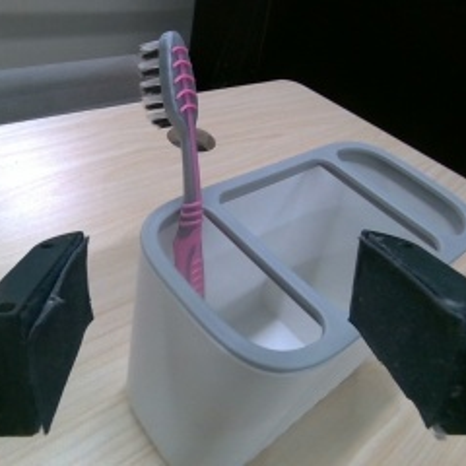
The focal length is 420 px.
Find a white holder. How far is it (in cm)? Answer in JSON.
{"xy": [197, 399], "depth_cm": 14.5}
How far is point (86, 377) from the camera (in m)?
0.221
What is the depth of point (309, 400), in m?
0.184
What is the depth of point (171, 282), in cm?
13.0
